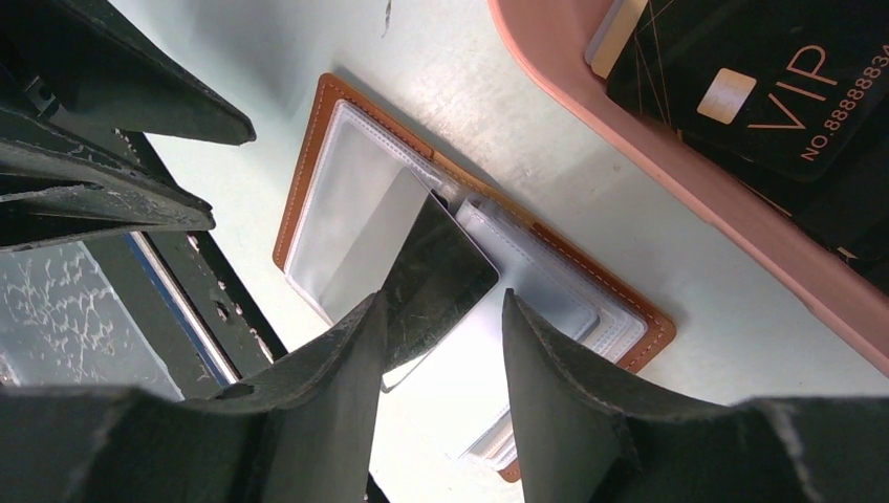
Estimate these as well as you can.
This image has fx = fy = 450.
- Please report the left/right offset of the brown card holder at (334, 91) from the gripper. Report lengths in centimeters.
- 4.3 centimeters left
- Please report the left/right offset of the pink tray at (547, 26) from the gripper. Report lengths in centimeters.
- 2.7 centimeters right
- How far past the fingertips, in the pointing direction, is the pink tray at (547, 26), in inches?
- About 1.3 inches
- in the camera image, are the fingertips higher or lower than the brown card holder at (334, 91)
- Lower
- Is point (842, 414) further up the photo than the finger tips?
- No
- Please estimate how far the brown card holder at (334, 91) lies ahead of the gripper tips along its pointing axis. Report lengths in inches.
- About 3.1 inches
